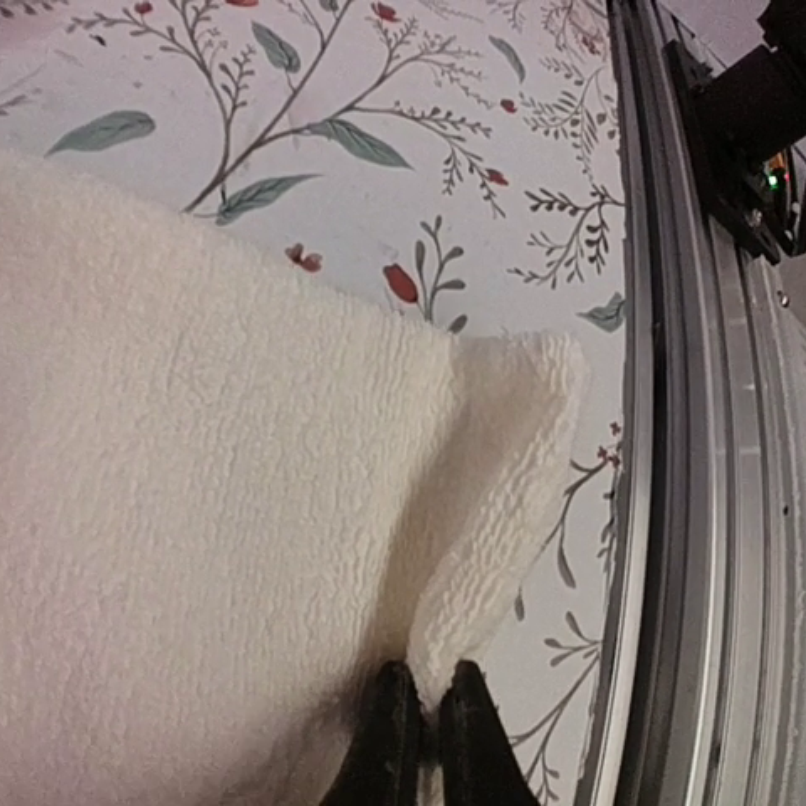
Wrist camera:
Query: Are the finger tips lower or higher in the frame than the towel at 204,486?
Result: The finger tips are lower in the frame.
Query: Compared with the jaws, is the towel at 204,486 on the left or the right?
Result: Left, I think.
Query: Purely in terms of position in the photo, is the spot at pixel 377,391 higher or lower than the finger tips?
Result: In the photo, the spot at pixel 377,391 appears higher than the finger tips.
